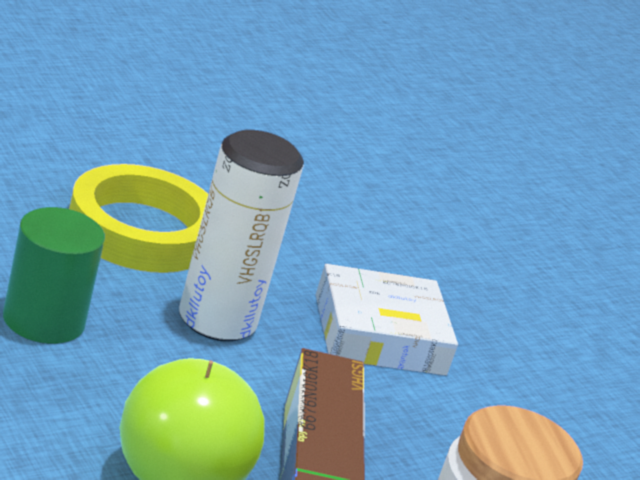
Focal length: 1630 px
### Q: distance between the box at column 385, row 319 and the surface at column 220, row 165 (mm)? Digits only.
163

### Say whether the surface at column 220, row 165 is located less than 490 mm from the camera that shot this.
no

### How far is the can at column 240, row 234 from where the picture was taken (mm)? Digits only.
1021

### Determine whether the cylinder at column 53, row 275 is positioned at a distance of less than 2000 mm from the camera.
yes

